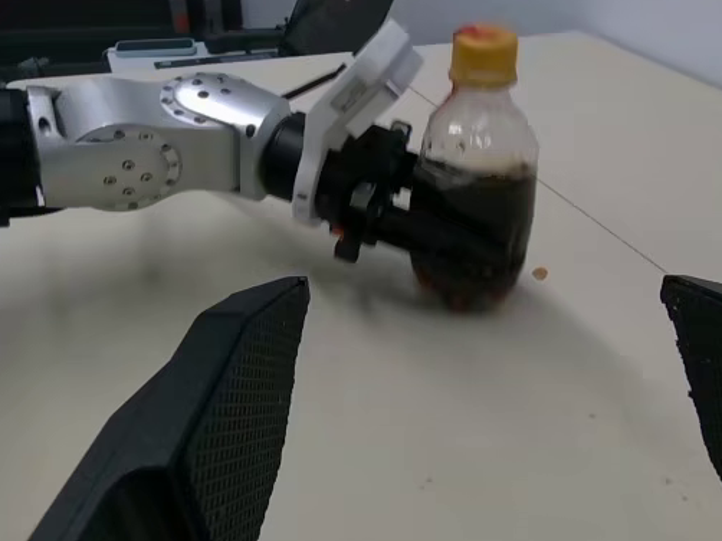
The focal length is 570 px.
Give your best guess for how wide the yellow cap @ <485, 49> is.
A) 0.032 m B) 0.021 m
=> A
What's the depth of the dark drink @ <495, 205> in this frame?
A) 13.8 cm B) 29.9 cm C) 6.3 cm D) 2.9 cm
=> B
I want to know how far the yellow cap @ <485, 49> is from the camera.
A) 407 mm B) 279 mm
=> B
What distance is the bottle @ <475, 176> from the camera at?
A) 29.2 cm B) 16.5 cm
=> A
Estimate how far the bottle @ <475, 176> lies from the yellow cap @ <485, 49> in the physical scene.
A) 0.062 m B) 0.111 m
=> A
